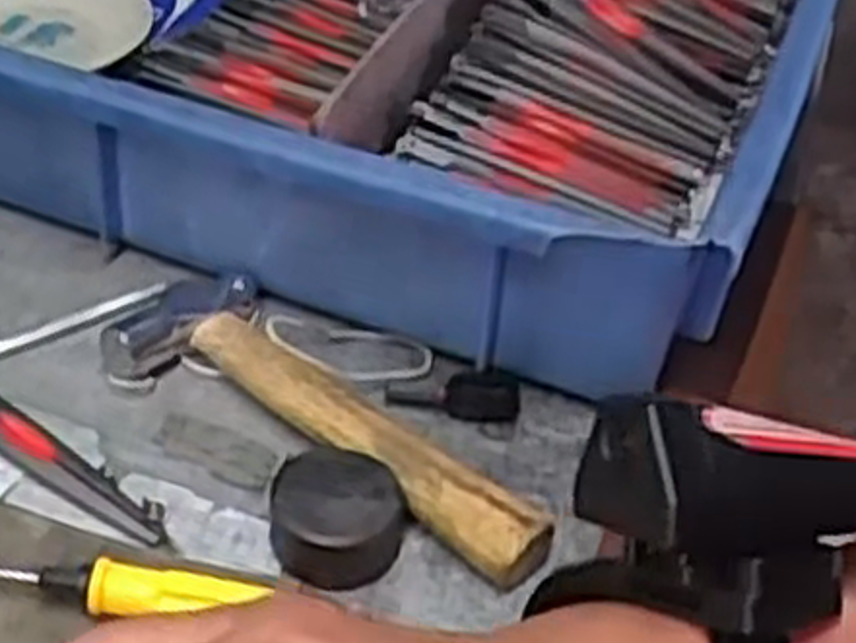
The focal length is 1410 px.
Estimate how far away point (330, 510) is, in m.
0.41
